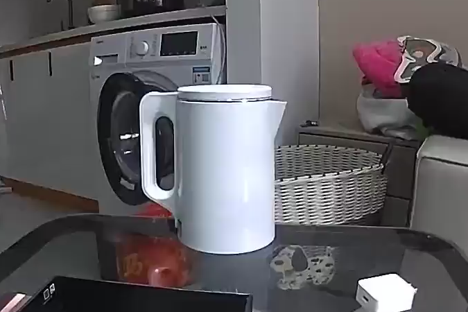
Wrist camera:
Which side of the white cube charger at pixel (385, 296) would you tap to send it away from the middle of the picture, right or left?
[a] right
[b] left
b
After turning the picture upside down, would the white cube charger end up nearer the bottom edge than the white kettle?
[a] no
[b] yes
a
In the camera image, which way should you move to go from the white cube charger toward the white kettle, right or left?
[a] right
[b] left
b
Once the picture is rotated 180 degrees, which would have the smaller top-origin y pixel value, the white cube charger or the white kettle?
[a] the white kettle
[b] the white cube charger
b
